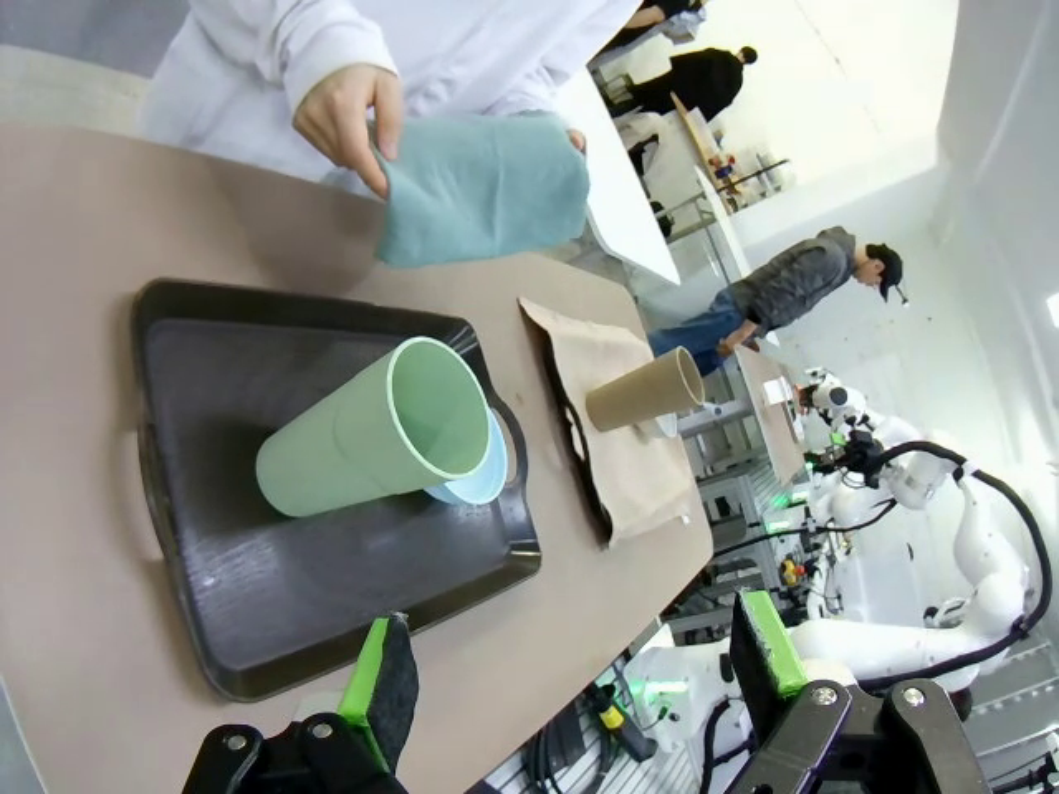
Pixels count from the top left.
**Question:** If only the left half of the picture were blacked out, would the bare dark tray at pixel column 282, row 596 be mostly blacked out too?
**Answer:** yes

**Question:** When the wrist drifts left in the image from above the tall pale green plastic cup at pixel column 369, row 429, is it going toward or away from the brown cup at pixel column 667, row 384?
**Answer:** away from

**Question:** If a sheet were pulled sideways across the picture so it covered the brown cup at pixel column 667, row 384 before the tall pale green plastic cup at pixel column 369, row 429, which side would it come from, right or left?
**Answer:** right

